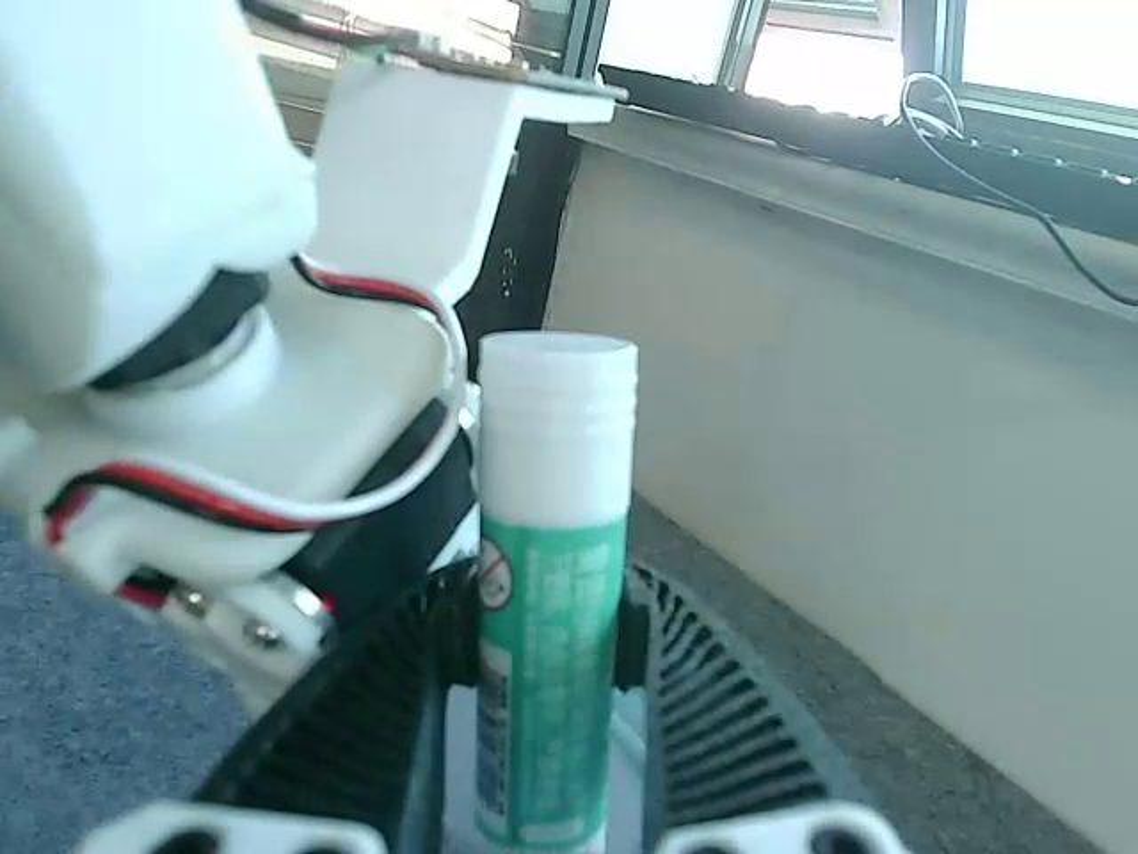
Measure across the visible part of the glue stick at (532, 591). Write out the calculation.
Real span ≈ 2.0 cm
Endpoints: (478, 591), (619, 593)
Span in pixels = √((619 - 478)² + (593 - 591)²) = 141 px
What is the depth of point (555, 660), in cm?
11.1
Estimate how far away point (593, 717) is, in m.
0.116
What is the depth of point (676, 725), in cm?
9.1
